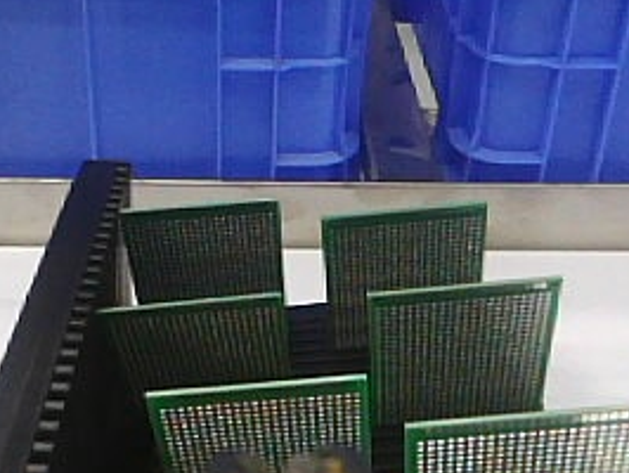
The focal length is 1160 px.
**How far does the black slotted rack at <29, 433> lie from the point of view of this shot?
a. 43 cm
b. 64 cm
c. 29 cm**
c.

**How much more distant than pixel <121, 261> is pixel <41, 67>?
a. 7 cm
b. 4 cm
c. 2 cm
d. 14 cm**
d.

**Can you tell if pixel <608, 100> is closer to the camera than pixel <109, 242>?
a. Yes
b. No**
b.

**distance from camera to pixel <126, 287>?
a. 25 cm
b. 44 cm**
b.

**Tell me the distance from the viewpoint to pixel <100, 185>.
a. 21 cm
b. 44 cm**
b.

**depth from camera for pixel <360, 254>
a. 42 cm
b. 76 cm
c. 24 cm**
a.

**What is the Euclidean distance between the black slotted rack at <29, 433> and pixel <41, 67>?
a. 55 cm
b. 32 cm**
b.

